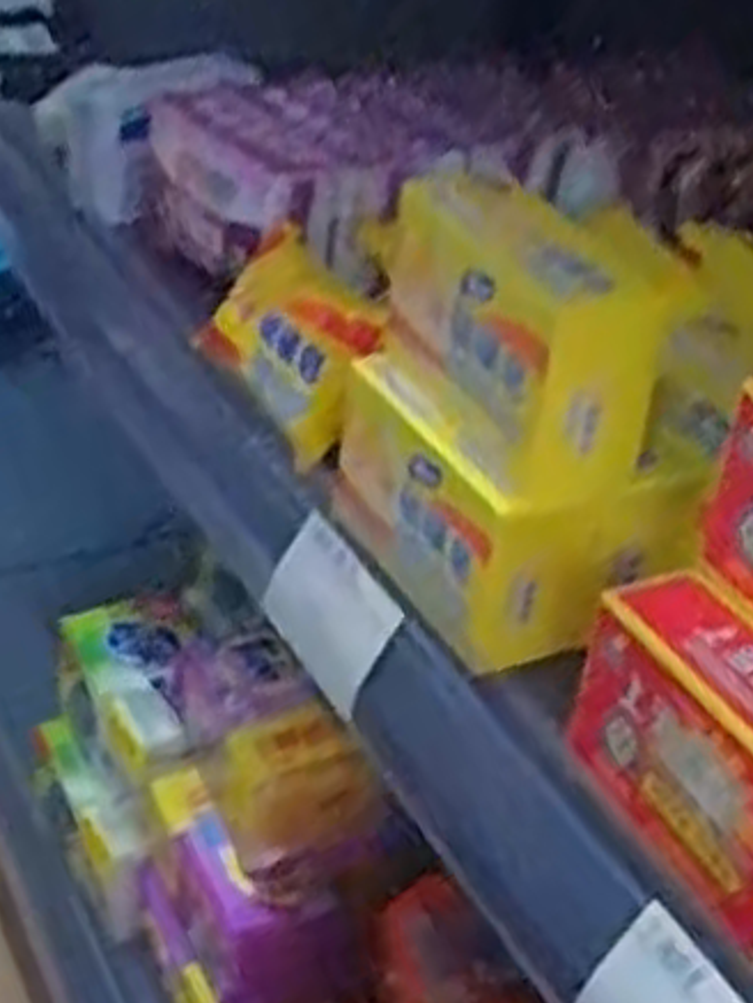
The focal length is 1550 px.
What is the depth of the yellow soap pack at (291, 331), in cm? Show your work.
Endpoints: (209, 318), (339, 437)
Actual span ≈ 6.8 cm
Span in pixels = √((339 - 209)² + (437 - 318)²) = 176 px
Distance from the camera = focal length · actual span / span in pixels = 1550 · 6.8 / 176 = 59.9 cm
